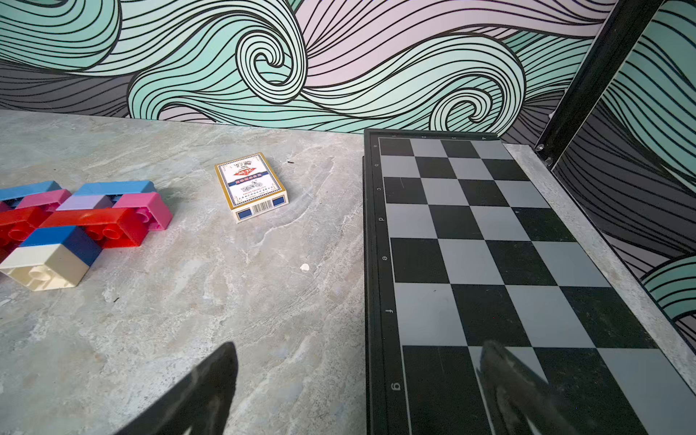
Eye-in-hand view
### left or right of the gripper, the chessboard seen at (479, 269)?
right

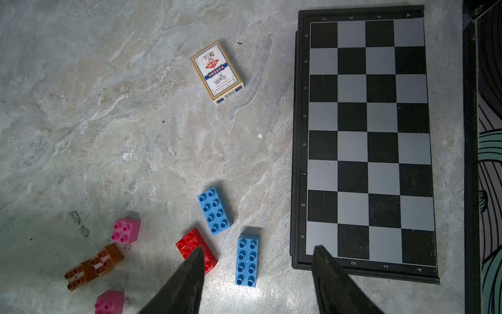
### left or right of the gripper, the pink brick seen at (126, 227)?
left

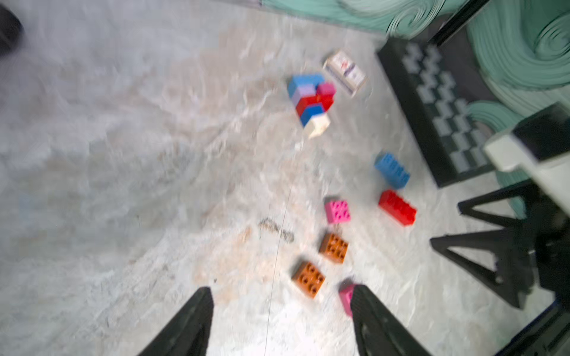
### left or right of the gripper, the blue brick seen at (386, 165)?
right

